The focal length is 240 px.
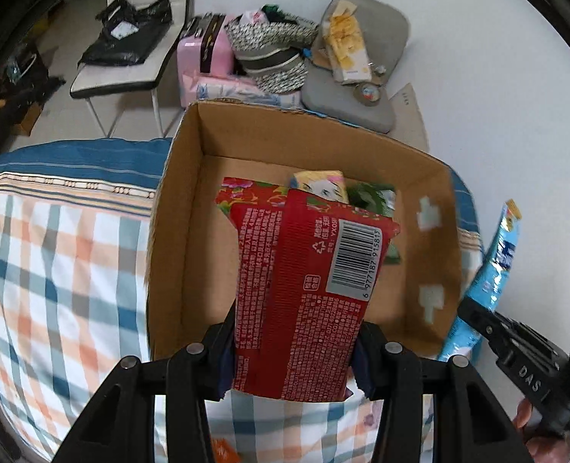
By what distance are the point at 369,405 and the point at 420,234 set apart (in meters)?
0.294

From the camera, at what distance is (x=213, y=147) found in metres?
0.267

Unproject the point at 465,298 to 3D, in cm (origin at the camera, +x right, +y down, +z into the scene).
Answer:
(14.1, 5.1, 13.7)

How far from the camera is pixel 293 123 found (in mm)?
225

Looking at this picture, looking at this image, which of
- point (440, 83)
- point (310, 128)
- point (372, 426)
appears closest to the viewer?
point (310, 128)

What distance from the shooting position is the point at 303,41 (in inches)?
27.62

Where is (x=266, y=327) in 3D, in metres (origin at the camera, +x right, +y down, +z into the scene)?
(-0.007, 0.036, 0.084)

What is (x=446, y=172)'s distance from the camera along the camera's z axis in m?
0.260

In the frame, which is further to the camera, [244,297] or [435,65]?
[435,65]

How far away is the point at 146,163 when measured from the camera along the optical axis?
0.261 m

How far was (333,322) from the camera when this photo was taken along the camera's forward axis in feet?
0.274

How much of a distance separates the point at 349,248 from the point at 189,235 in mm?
225

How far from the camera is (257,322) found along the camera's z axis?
0.083 meters

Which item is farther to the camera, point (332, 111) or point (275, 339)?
point (332, 111)

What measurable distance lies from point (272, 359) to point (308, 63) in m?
0.998

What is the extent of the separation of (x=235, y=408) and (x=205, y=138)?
339 mm

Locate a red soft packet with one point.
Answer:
(310, 287)

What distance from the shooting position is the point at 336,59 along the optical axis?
2.306 feet

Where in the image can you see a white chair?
[126, 70]

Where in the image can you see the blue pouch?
(497, 265)

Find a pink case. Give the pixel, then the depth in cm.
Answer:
(203, 58), 65.2 cm

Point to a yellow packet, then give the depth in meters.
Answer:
[323,183], 0.270 meters

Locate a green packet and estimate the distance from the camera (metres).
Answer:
[371, 198], 0.280 metres
